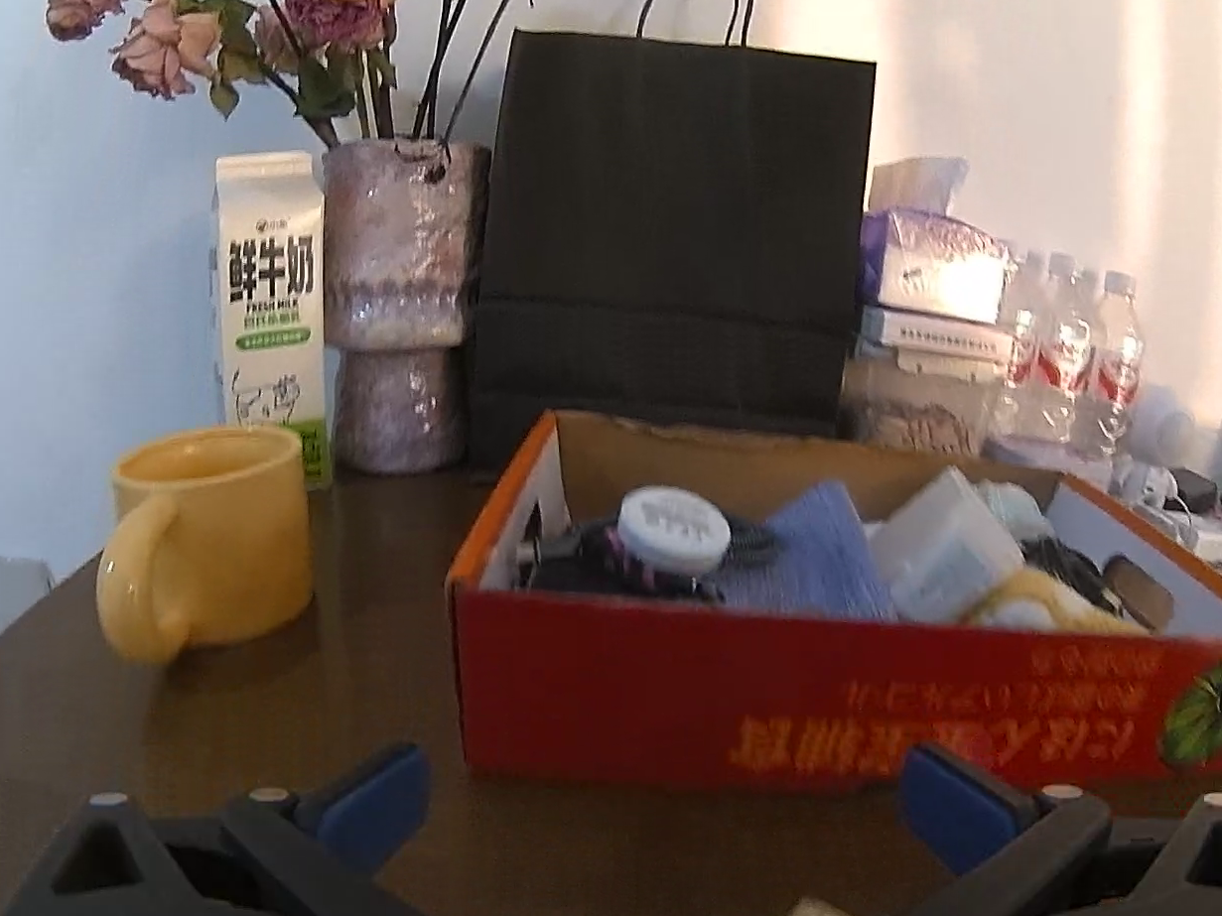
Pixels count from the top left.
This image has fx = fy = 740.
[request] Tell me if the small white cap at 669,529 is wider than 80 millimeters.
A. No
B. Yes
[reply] A. No
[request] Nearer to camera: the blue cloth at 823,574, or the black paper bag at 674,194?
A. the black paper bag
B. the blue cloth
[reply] B. the blue cloth
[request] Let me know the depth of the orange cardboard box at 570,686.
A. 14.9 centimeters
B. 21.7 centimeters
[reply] B. 21.7 centimeters
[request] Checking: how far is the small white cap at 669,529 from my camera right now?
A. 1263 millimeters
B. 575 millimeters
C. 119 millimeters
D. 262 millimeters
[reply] D. 262 millimeters
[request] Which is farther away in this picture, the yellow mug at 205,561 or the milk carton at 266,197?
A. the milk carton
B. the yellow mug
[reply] A. the milk carton
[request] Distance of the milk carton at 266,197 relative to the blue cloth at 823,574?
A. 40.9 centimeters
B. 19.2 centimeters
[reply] A. 40.9 centimeters
